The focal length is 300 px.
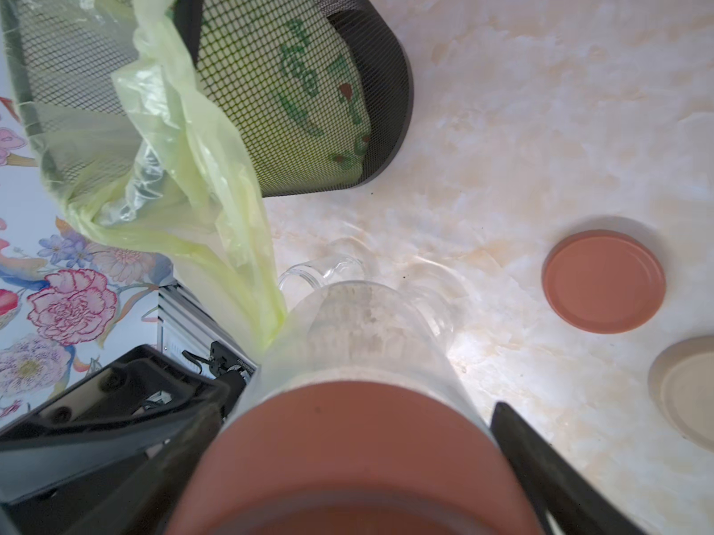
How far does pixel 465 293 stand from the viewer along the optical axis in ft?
1.096

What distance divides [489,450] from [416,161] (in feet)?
1.025

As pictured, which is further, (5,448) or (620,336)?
(620,336)

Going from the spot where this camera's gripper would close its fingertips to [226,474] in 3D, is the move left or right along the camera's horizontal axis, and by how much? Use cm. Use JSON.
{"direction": "left", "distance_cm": 2.3}

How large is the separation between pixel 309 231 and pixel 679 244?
1.254 feet

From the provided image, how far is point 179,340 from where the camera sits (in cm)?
68.9

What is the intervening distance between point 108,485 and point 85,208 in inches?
5.39

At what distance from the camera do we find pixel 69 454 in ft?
0.349

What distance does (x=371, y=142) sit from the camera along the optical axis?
34.6cm

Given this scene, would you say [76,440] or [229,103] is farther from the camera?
[229,103]

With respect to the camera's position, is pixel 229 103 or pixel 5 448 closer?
pixel 5 448

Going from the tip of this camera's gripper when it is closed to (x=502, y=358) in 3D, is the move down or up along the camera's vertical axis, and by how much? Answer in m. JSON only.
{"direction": "down", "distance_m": 0.043}

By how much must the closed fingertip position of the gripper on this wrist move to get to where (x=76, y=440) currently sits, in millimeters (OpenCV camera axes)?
(-101, 11, 12)

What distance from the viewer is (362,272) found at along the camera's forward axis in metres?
0.396

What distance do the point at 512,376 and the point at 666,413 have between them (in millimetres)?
114

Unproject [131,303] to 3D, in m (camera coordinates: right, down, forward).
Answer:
(-0.505, 0.074, 0.668)

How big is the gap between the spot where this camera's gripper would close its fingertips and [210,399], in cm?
6.6

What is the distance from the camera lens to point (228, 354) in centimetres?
58.2

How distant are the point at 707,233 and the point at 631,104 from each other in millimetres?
110

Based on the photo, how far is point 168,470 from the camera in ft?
0.233

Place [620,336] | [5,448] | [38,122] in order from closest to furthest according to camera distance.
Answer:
[5,448], [38,122], [620,336]

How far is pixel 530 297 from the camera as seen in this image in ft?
0.990

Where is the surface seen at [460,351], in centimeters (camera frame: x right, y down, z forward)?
(11.9, 8.9, 34.8)

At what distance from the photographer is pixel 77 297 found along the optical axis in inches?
22.74

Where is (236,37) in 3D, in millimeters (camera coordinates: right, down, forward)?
(-59, -105, 141)

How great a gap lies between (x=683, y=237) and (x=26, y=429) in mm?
414

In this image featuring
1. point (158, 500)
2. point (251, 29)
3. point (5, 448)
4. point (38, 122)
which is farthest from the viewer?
point (38, 122)
